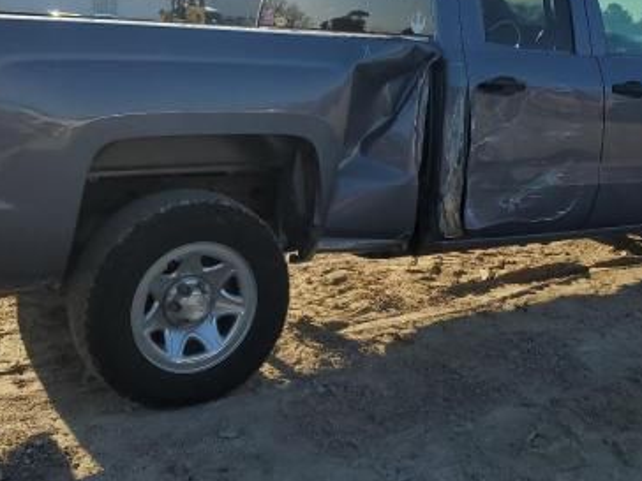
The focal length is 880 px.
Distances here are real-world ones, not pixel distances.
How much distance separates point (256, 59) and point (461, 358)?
1.78 metres

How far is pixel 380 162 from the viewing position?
388cm

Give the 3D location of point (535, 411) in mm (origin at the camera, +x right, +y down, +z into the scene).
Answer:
(889, 705, 3723)

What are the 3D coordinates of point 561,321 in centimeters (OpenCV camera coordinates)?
(130, 44, 482)

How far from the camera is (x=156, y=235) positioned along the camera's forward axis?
3333mm

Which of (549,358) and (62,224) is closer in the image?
(62,224)

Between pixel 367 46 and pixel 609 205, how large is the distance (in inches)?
72.0

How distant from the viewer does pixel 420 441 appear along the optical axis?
11.3ft

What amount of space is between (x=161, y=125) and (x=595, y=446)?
6.72ft

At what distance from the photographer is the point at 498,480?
3.18 metres

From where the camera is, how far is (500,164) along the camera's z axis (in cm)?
416

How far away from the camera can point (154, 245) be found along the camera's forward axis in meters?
3.33

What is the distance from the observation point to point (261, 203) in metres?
4.08

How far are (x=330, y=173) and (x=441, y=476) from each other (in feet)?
4.24

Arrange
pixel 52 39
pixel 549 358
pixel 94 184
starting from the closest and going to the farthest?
pixel 52 39 → pixel 94 184 → pixel 549 358

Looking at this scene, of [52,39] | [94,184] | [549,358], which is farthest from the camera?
[549,358]

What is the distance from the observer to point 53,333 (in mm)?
4375

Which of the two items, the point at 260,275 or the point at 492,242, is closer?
the point at 260,275

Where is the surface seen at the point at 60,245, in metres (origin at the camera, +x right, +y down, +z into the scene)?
(-0.95, 0.02, 3.24)

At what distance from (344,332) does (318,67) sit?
5.09 feet

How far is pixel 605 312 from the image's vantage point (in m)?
5.00

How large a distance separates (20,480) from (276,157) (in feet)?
5.22

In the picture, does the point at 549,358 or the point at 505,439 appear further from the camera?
the point at 549,358
